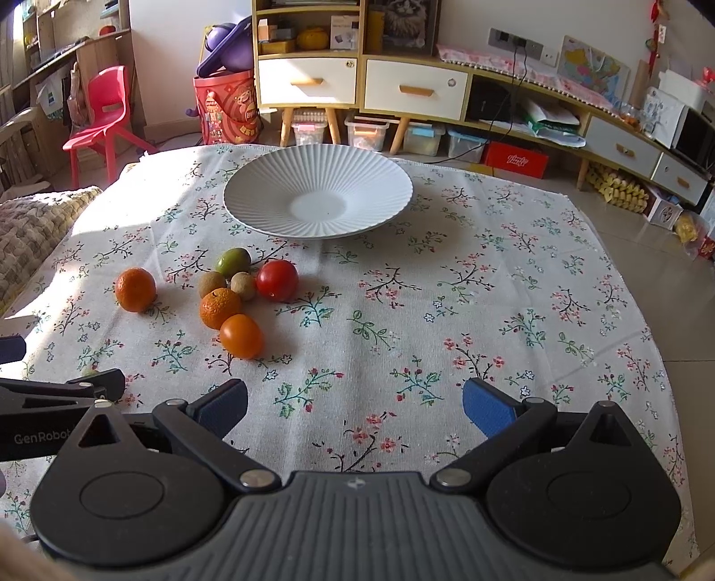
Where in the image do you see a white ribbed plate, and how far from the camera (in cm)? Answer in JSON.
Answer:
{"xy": [250, 196], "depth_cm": 35.3}

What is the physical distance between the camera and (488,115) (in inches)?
41.35

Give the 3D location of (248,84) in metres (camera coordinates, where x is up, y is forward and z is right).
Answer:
(0.865, 1.056, -0.419)

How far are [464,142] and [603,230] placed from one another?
687 mm

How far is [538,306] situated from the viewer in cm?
30.1

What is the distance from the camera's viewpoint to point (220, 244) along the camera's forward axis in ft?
1.082

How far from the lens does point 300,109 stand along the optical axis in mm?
1125

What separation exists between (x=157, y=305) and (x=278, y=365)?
138mm

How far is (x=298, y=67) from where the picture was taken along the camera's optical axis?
954 mm

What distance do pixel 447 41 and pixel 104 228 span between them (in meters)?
1.388

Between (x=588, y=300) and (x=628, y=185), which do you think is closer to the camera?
(x=588, y=300)

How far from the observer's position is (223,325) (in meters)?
0.241

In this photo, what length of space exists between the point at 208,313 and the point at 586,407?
0.326 metres

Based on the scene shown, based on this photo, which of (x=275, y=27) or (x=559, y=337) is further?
(x=275, y=27)

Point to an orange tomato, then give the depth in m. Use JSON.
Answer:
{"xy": [240, 335], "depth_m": 0.236}

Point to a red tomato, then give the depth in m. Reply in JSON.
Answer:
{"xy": [277, 279], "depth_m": 0.272}

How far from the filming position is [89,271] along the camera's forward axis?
294 millimetres

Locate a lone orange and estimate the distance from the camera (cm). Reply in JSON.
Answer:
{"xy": [135, 288], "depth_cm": 25.2}

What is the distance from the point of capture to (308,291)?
29.7 centimetres

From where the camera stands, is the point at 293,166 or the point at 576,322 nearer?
the point at 576,322

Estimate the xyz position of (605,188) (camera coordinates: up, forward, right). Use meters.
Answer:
(0.544, 1.171, 1.184)
